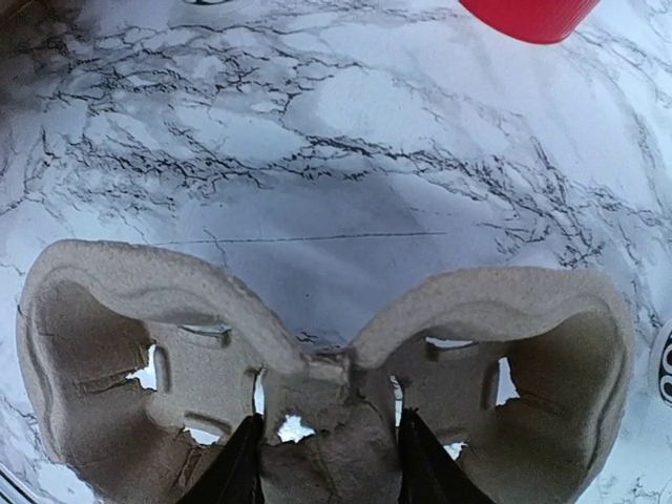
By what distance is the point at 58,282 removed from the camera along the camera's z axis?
3.27 inches

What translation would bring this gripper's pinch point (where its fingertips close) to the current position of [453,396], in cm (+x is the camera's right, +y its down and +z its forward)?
(3.5, -1.0, 0.0)

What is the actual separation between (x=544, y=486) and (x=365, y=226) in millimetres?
136

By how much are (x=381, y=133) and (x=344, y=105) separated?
0.024m

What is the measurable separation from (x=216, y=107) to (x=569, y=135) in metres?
0.206

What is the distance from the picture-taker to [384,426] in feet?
0.252

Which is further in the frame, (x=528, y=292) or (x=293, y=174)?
(x=293, y=174)

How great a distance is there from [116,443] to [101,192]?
138mm

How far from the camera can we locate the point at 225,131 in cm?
17.9

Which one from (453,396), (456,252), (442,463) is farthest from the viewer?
(456,252)

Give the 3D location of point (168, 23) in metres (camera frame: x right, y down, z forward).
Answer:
(-0.101, -0.143, 0.185)

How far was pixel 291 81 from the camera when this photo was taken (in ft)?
0.592

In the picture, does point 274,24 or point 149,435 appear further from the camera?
point 274,24

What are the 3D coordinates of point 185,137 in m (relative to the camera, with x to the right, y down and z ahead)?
(-0.076, -0.060, 0.179)

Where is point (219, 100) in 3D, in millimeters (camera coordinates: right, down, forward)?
(-58, -81, 180)

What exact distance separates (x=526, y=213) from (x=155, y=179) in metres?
0.200

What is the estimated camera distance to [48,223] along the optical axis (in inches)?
6.96

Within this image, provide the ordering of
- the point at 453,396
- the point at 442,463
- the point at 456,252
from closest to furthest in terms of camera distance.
the point at 442,463, the point at 453,396, the point at 456,252

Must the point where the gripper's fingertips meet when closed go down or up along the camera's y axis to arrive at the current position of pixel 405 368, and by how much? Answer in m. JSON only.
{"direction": "up", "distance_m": 0.020}

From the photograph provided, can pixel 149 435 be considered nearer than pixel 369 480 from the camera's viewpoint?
No

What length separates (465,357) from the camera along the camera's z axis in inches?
3.68

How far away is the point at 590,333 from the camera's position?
0.081 meters

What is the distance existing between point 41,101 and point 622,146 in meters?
0.394

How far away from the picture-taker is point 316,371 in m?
0.070

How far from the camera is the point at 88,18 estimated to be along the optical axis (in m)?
0.187

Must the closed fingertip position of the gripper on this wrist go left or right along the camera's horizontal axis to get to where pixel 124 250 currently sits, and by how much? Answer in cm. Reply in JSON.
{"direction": "left", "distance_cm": 4.7}

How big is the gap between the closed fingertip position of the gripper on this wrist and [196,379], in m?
0.051
